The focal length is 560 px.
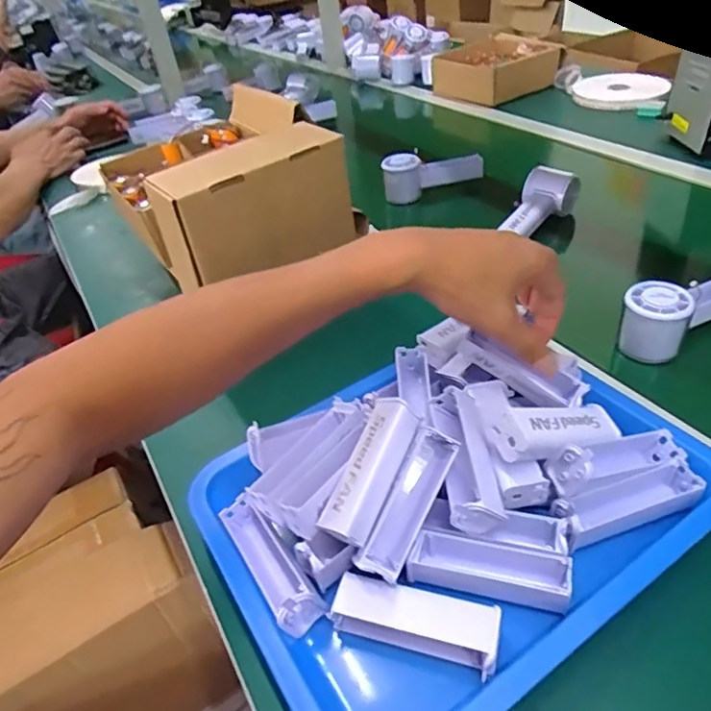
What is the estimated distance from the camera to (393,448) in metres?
0.38

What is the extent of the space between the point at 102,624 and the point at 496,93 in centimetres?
118.2

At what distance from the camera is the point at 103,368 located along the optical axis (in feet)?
1.03

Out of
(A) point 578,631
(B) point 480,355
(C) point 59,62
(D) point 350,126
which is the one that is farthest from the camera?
(C) point 59,62

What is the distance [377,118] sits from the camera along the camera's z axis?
61.61 inches

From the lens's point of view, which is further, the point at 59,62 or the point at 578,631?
the point at 59,62

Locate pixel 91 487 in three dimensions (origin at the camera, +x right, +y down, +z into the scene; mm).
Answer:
(-461, 231, 980)

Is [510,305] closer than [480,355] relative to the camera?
Yes

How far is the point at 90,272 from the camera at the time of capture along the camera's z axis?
1.13m

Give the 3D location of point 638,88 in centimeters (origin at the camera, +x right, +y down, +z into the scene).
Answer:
(59.8, -56.4, 118.6)

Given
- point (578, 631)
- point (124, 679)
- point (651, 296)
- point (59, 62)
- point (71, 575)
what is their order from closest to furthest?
point (578, 631), point (651, 296), point (124, 679), point (71, 575), point (59, 62)

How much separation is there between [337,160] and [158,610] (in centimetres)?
62.8

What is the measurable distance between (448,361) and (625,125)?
85.6 centimetres

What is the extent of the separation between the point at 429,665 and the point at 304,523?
0.12 meters

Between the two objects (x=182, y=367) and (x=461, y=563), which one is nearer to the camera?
(x=182, y=367)

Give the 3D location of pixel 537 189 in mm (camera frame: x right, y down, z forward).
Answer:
(251, -228, 772)

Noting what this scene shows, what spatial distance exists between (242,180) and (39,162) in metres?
0.83

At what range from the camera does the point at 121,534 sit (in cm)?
92.2

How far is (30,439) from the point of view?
0.28 m

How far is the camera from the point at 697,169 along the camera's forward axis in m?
0.85

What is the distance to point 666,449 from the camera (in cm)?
41.5

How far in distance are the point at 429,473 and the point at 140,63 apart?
7.711ft

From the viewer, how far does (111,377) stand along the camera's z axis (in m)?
0.32
